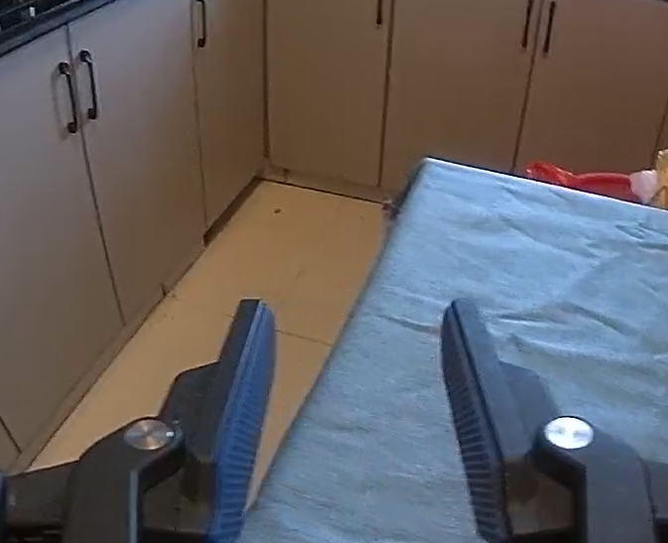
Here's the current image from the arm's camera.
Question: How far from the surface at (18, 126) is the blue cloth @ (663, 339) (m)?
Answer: approx. 0.885m

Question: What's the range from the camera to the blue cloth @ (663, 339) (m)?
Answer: approx. 0.419m

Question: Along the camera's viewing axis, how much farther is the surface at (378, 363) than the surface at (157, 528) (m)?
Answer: approx. 0.331m

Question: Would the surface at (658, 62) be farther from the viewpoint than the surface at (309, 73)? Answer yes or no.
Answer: no

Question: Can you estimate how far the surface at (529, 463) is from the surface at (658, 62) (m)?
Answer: approx. 1.489m

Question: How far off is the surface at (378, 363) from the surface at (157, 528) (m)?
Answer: approx. 0.336m

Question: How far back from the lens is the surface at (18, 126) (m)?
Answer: approx. 0.830m

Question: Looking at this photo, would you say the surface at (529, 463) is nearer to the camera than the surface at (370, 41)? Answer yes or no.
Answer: yes

